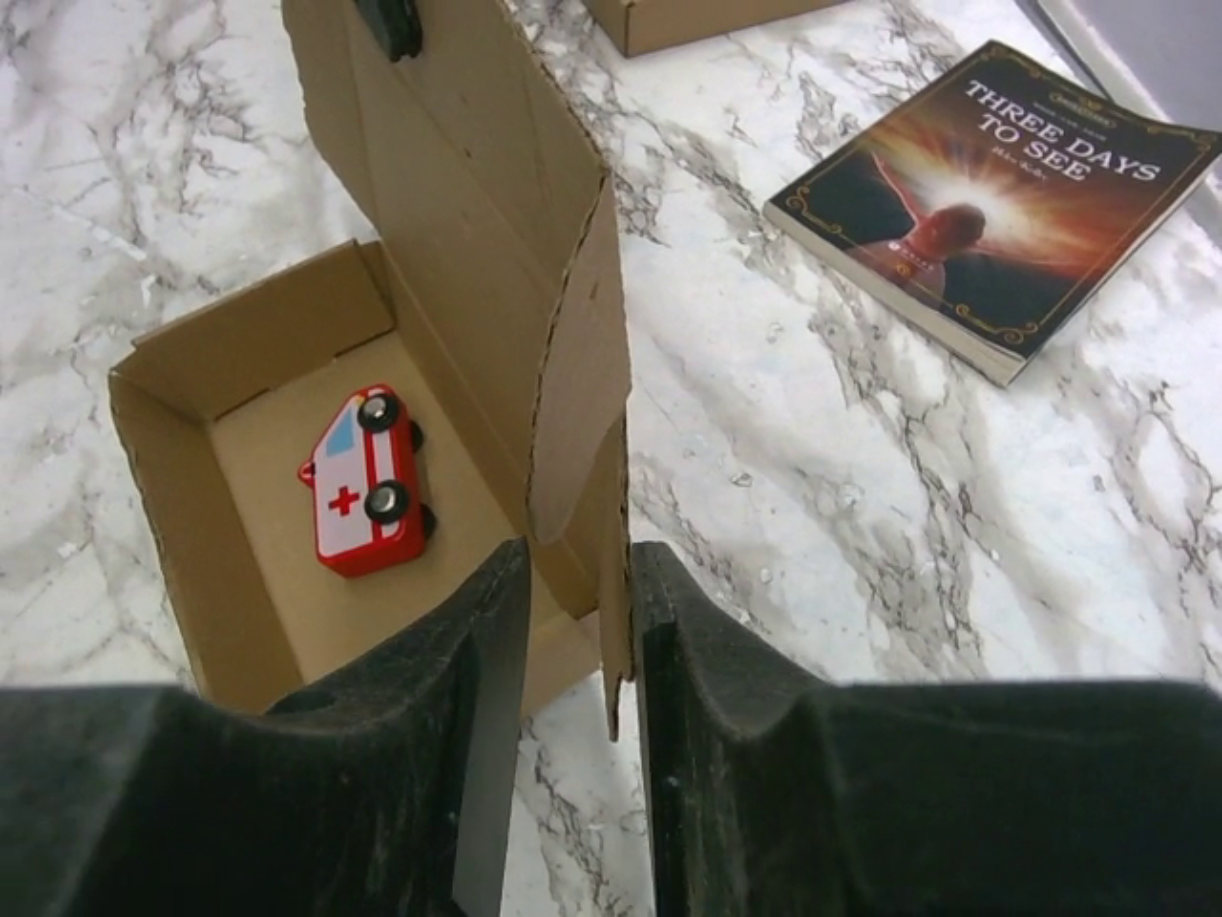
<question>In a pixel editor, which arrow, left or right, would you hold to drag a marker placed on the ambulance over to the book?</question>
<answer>right</answer>
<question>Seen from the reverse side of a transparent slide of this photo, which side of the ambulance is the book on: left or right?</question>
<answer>left</answer>
